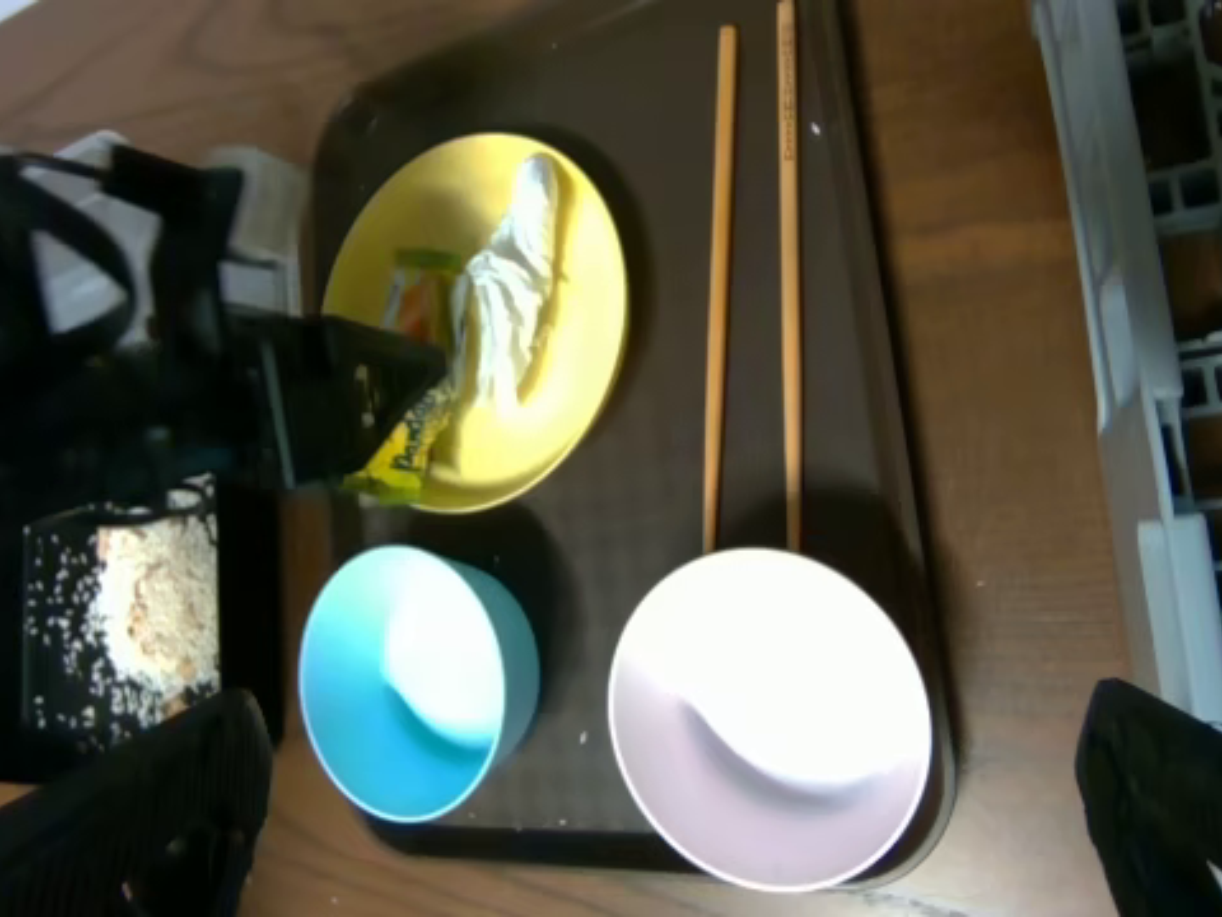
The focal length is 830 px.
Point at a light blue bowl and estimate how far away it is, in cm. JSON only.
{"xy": [406, 773], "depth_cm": 38.9}
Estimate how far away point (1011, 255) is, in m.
0.314
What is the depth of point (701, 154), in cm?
36.9
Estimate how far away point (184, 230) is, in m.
0.286
